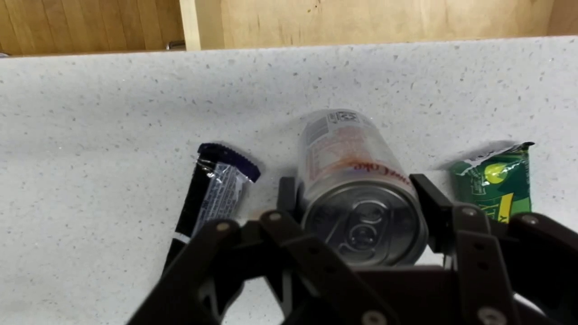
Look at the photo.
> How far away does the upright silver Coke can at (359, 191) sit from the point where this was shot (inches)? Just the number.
5.3
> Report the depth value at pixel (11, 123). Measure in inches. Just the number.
9.3
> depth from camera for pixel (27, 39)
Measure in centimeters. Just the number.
104.3
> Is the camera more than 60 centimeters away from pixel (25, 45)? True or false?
true
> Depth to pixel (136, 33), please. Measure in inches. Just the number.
39.9
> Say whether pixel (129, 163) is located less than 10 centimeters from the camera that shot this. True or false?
false
